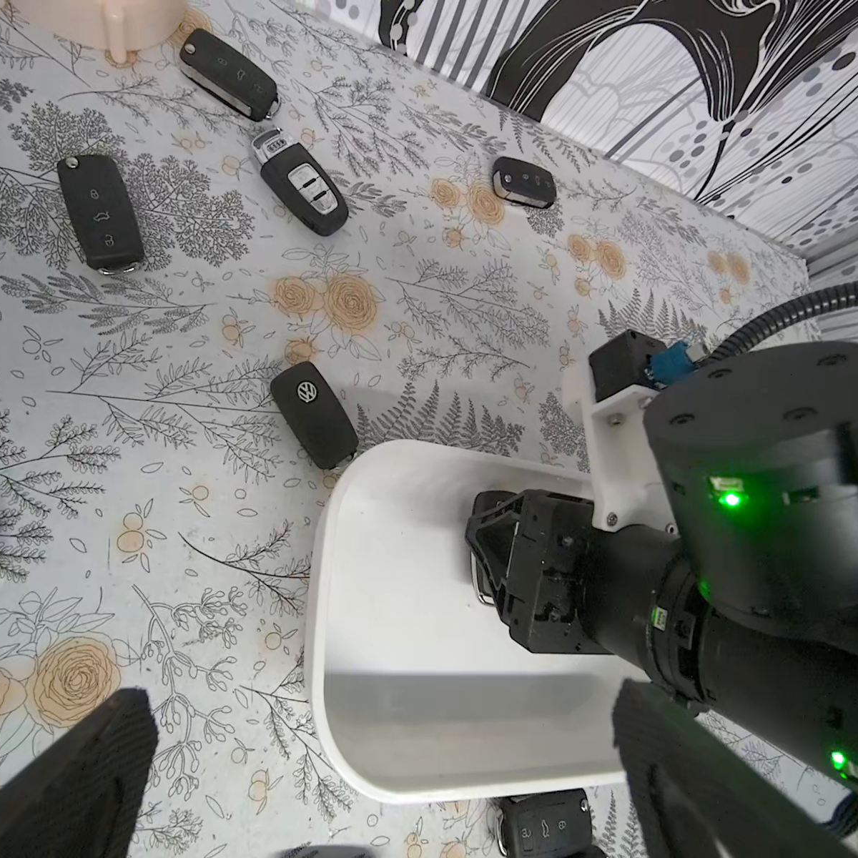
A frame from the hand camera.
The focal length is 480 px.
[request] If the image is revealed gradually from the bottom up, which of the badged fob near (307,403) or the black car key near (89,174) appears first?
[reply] The badged fob
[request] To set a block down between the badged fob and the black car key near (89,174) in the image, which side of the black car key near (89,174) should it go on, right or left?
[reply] Right
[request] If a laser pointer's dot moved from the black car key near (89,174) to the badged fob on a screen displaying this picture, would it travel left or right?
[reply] Right
